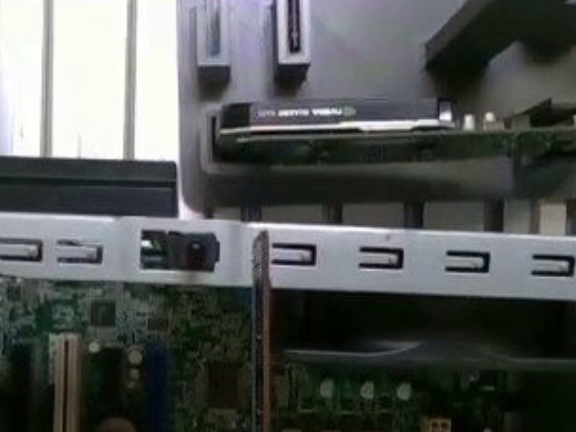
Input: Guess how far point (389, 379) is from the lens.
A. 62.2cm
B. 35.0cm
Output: B
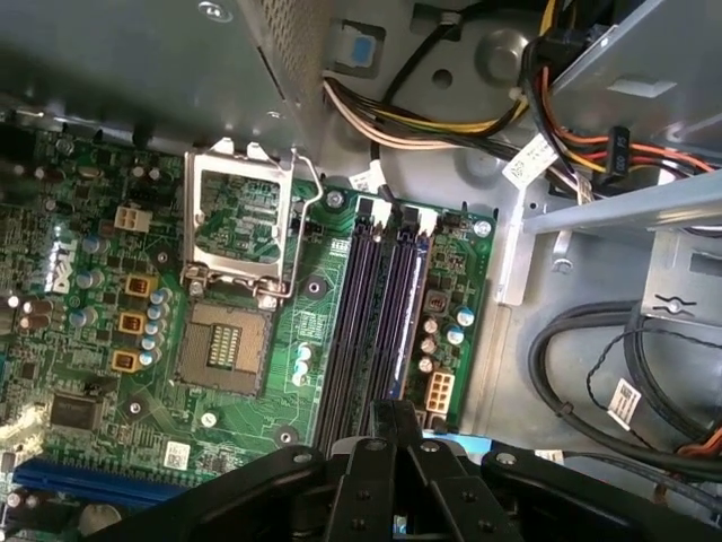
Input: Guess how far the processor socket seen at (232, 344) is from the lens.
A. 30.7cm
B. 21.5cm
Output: B
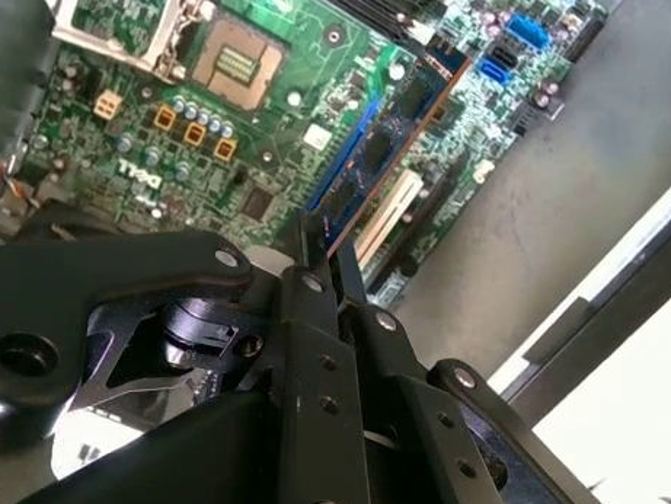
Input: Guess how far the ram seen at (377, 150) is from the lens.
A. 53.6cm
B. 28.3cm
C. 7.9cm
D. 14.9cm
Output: D
